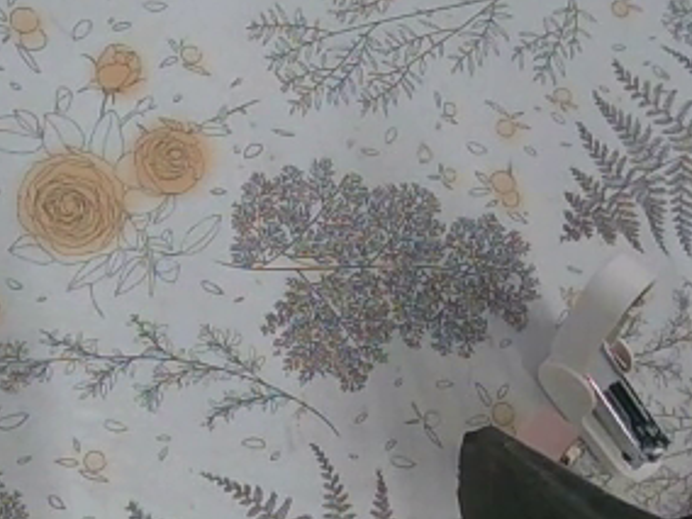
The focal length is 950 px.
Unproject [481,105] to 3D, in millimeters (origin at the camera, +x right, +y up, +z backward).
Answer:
(55, 64, -413)

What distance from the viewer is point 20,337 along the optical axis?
0.320 m

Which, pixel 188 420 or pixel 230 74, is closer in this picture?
pixel 188 420

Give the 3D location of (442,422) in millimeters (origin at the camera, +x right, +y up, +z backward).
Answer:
(37, -64, -375)

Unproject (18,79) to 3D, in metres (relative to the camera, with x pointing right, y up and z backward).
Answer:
(-0.120, 0.066, -0.339)

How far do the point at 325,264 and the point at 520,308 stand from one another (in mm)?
86

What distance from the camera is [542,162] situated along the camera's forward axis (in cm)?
41.9

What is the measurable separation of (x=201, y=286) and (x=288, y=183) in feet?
0.179

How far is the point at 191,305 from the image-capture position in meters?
0.346

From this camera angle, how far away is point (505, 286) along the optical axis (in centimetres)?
39.9

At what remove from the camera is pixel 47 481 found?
31.3cm

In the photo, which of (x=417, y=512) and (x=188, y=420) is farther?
(x=417, y=512)

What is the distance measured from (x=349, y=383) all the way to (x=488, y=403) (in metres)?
0.059

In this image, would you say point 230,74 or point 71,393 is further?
point 230,74

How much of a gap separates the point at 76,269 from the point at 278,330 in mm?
79

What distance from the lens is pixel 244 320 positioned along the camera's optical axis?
0.353 metres

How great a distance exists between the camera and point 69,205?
336mm

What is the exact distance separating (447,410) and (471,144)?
111 millimetres

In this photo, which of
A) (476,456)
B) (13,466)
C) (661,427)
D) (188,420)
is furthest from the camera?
(661,427)

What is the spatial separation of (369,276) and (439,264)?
1.24 inches

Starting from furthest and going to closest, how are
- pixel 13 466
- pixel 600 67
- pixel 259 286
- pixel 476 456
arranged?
pixel 600 67 > pixel 259 286 > pixel 13 466 > pixel 476 456

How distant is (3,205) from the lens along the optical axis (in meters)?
0.327

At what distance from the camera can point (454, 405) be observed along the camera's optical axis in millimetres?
378
